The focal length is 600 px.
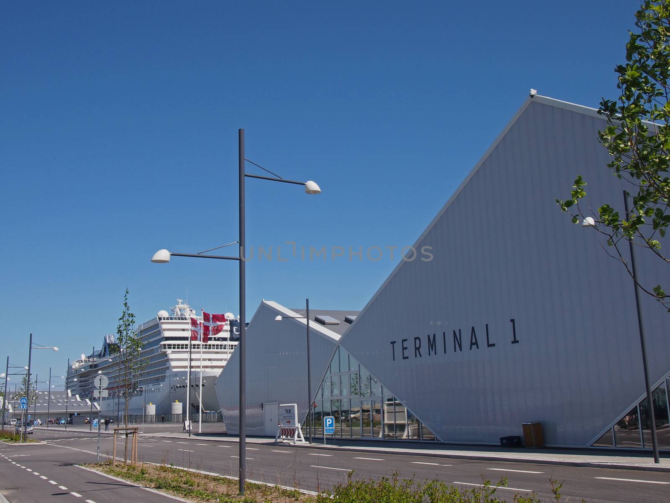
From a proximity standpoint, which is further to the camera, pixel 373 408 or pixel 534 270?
pixel 373 408

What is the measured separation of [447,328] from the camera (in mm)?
30656

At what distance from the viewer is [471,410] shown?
1134 inches

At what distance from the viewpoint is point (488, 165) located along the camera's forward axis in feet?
94.8

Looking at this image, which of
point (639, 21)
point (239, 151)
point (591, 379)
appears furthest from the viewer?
point (591, 379)

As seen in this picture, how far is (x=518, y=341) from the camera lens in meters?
26.4

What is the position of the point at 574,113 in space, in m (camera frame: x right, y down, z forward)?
(9.90, -5.69, 24.64)

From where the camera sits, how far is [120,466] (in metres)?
22.3

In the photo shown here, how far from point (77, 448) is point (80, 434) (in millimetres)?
33879

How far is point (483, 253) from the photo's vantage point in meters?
28.7

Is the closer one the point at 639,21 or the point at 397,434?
the point at 639,21

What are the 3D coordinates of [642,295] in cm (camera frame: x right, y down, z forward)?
(1112, 160, 2156)

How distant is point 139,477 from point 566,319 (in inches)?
675

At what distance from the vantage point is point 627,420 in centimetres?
2164

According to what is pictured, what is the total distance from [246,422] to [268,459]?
98.7ft

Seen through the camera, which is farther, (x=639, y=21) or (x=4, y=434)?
(x=4, y=434)

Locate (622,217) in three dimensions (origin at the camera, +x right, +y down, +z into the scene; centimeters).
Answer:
(1016, -120, 2102)

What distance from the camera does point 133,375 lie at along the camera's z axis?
1143 inches

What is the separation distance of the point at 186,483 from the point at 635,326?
643 inches

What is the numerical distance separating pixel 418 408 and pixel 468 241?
967 centimetres

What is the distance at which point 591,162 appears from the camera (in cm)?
2375

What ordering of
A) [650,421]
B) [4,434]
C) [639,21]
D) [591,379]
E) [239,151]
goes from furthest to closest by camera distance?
1. [4,434]
2. [591,379]
3. [650,421]
4. [239,151]
5. [639,21]

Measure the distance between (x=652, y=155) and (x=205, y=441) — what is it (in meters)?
44.2
